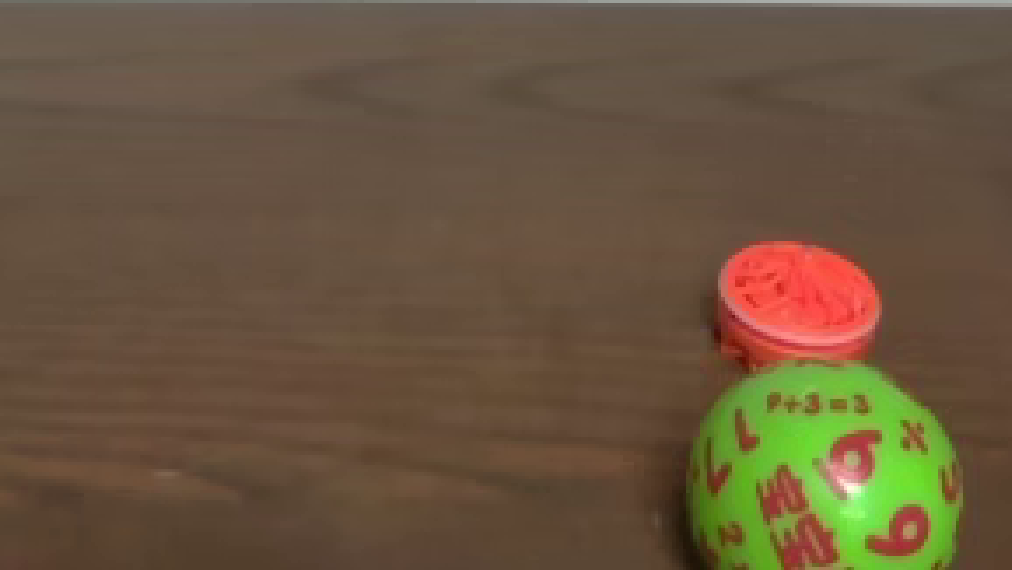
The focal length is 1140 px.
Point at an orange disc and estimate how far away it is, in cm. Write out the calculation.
Pixel: (800, 298)
Endpoints: (719, 304), (880, 304)
Apparent size = 880 - 719 = 161 px
True size: about 5.2 cm
Depth = focal length * true size / apparent size = 1140 * 5.2 / 161 = 36.8 cm
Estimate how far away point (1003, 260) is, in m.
0.429
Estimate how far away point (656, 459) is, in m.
0.339
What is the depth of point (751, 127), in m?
0.511
